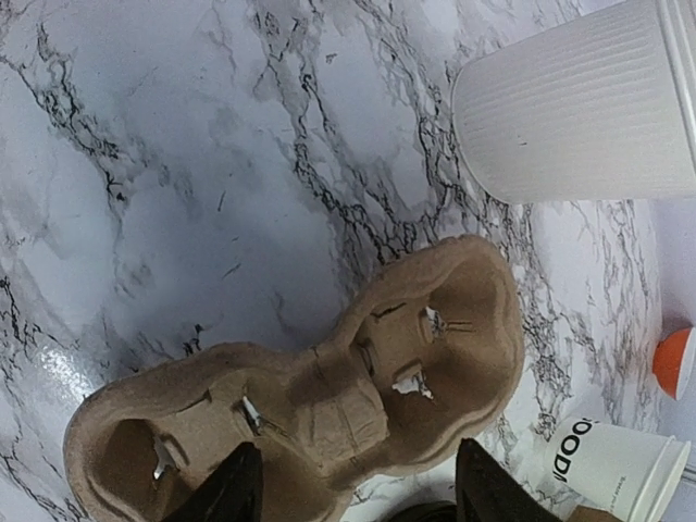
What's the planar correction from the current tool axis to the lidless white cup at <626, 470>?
22 cm right, 15 cm down
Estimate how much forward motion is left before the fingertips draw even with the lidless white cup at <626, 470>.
Approx. 6 cm
